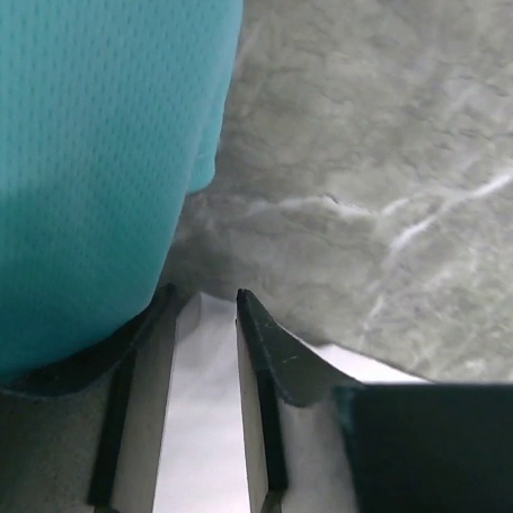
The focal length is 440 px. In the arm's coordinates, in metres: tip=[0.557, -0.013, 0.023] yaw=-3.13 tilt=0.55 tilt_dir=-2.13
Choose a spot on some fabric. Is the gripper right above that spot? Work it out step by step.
Fabric: at (45, 106)
Spot straight below the gripper: (200, 288)
Offset right in the picture ~ -0.038 m
Offset up in the picture ~ 0.068 m
Picture right, in the arm's axes = (cos(yaw), sin(yaw)) = (cos(-3.13), sin(-3.13)) = (-1.000, -0.012)
Picture up, in the arm's axes = (-sin(yaw), cos(yaw)) = (0.012, -1.000)
Move = offset right * picture right + offset up * picture up = -0.038 * (-1.000, -0.012) + 0.068 * (0.012, -1.000) = (0.039, -0.068) m
Goal = tip + move = (0.557, -0.013) + (0.039, -0.068) = (0.596, -0.081) m
Distance to move = sqrt(0.039**2 + (-0.068)**2) = 0.078 m
Lined up (within 0.02 m)? 0.078 >= 0.02, so no
